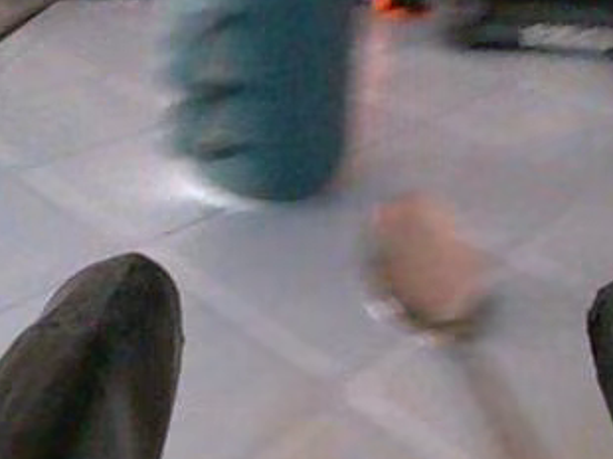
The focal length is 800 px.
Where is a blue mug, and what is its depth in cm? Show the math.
Location: (269, 125)
Endpoints: (167, 73), (349, 83)
Apparent size = sqrt((349 - 167)**2 + (83 - 73)**2) = 182 px
Actual size ~ 7.2 cm
Distance = focal length * actual size / apparent size = 800 * 7.2 / 182 = 31.6 cm
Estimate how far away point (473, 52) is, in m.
0.590
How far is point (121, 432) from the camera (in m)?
0.078
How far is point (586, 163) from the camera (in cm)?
39.7
